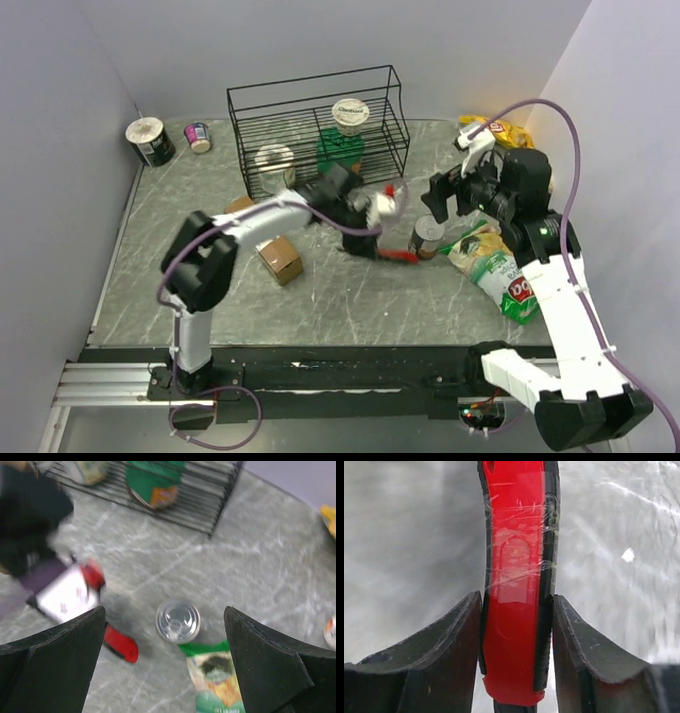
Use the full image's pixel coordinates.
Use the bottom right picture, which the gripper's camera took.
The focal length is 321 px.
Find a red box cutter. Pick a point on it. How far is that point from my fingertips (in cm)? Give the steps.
Where the fingertips would meet: pixel (518, 602), depth: about 14.9 cm
Red box cutter: pixel (515, 531), depth: about 14.6 cm
Ahead = object depth - fingertip depth = 14.6 - 14.9 = -0.3 cm
Right of the fingertips: about -0.1 cm
Down from the fingertips: about -3.3 cm
Straight-line distance = sqrt(ahead^2 + right^2 + down^2) = sqrt((-0.3)^2 + (-0.1)^2 + (-3.3)^2) = 3.3 cm
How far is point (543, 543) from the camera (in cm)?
14.2
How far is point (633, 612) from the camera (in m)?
0.250
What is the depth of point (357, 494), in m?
0.209
